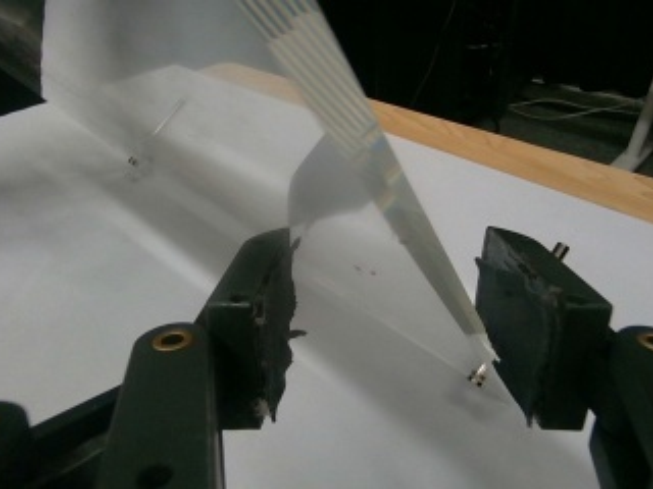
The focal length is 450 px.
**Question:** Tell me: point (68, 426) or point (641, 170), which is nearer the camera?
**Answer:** point (68, 426)

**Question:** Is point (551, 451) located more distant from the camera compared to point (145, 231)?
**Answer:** no

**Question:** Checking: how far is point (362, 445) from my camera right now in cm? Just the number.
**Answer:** 17.8

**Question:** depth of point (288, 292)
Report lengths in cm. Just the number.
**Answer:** 9.7

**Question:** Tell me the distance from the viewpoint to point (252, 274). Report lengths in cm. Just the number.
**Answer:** 8.4

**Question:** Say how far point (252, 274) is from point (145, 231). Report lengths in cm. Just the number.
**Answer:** 24.8

